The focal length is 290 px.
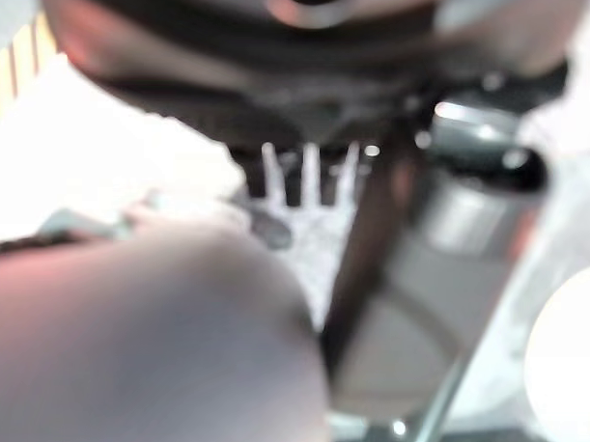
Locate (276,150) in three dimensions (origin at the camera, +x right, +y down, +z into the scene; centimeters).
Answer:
(-0.9, -3.4, 14.4)

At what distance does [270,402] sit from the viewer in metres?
0.078

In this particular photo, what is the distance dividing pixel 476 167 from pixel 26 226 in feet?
2.304

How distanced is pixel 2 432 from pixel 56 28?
8.5 centimetres

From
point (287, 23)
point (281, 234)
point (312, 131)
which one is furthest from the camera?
point (281, 234)

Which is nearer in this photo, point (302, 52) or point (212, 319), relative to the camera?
point (302, 52)

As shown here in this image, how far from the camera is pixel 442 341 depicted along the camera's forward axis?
64 mm

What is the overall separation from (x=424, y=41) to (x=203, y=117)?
0.144 feet

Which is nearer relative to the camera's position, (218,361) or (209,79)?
(209,79)

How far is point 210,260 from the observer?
0.346 feet

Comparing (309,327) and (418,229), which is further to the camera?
(309,327)

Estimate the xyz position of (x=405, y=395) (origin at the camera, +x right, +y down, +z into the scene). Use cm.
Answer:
(3.2, 5.1, 8.1)

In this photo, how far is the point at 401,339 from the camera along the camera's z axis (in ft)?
0.218

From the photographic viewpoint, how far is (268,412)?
2.99 inches

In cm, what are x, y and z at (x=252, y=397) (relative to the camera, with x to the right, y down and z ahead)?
(-1.1, 4.8, 7.7)

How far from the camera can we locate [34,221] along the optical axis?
539mm

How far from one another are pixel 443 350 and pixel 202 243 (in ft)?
0.284

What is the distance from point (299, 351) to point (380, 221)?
0.053 meters

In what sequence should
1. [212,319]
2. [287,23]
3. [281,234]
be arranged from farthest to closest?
[281,234] → [212,319] → [287,23]

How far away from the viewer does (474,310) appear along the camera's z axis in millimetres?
58

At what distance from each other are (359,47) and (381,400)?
0.301 ft

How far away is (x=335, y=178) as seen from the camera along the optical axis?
0.447 ft

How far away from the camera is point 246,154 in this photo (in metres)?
0.141
